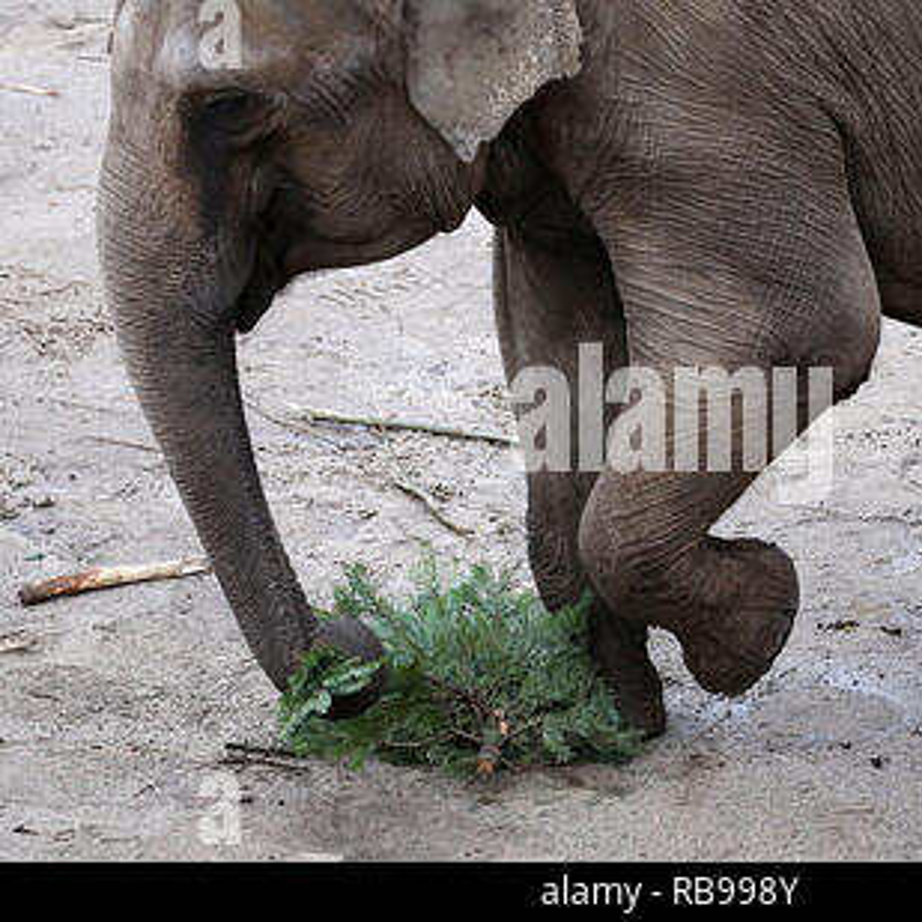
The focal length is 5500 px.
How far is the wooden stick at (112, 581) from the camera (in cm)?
978.8
